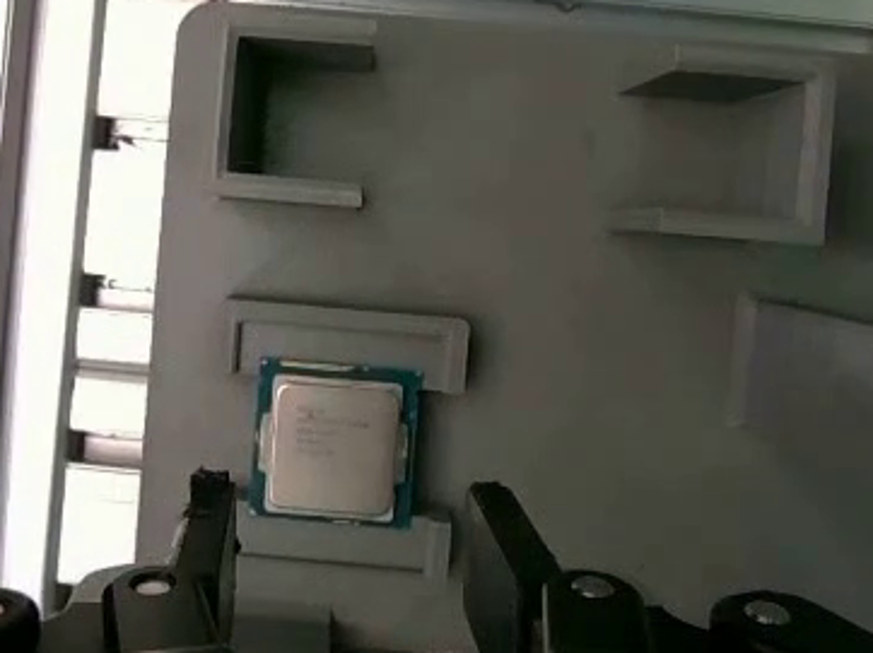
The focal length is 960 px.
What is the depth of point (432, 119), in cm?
23.2
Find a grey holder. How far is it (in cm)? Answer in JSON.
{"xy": [736, 119], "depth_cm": 22.5}
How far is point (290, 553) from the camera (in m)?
0.225
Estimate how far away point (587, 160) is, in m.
0.230
